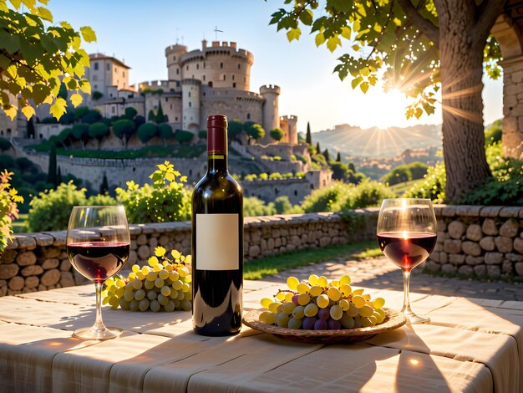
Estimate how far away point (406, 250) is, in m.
1.250
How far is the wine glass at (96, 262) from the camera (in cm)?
109.2
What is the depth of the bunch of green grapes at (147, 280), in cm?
132.3
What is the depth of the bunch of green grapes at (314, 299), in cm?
102.3
